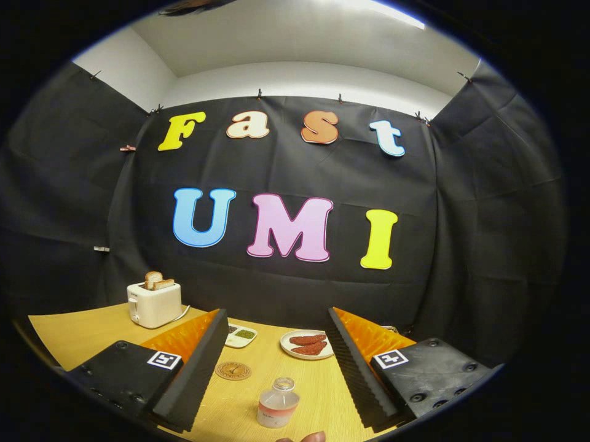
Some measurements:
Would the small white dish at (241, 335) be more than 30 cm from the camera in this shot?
Yes.
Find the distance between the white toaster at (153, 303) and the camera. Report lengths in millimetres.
Approx. 475 mm.
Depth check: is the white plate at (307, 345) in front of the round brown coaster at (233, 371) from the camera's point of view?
No.
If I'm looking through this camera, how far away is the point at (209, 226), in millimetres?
Approx. 836 mm.
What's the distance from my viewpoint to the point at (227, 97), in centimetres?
Approx. 108.4 cm.
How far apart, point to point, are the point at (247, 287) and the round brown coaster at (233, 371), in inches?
Approx. 18.1 in.
